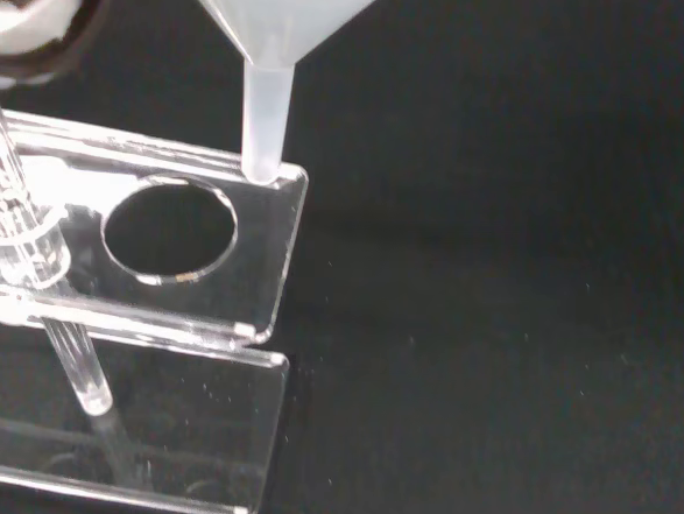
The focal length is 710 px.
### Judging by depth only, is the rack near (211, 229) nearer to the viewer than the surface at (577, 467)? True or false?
false

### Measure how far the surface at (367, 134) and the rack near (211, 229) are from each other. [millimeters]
148

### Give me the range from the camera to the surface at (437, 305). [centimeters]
46.6

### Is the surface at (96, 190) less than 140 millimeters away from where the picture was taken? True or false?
false

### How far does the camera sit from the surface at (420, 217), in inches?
19.9

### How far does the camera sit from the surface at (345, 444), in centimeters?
40.5

